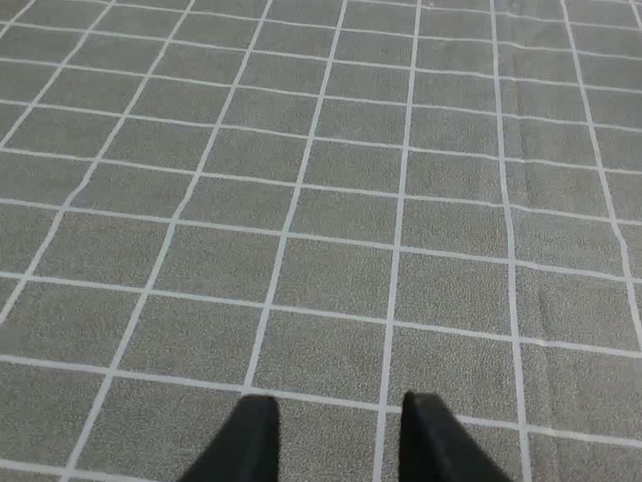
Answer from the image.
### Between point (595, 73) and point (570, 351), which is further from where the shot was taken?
Point (595, 73) is further away.

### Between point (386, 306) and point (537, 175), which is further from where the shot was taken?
Point (537, 175) is further away.

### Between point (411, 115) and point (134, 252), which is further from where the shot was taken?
Point (411, 115) is further away.

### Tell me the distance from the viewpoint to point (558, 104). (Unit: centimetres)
About 41.5 centimetres from the camera.

